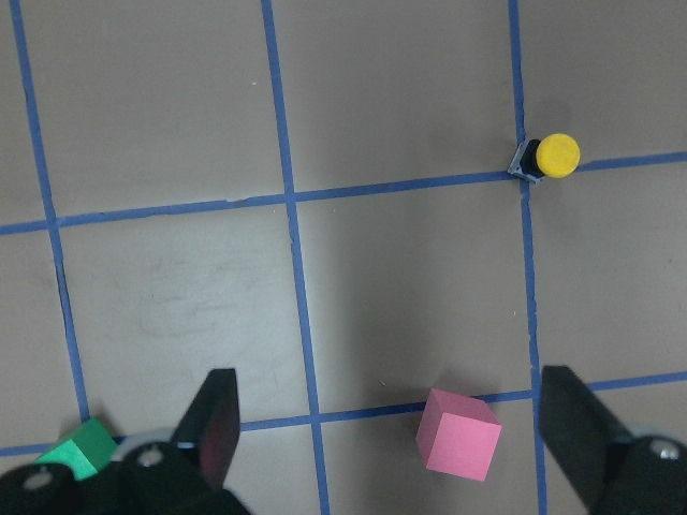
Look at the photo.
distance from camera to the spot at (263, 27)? About 19.1in from the camera.
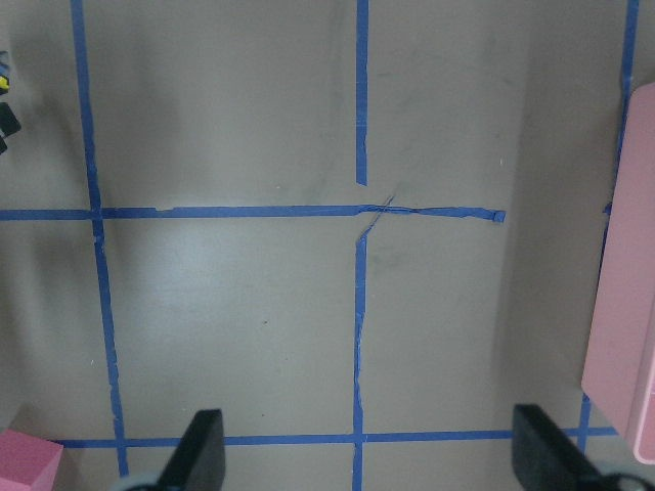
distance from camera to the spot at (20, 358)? About 18.2in from the camera.
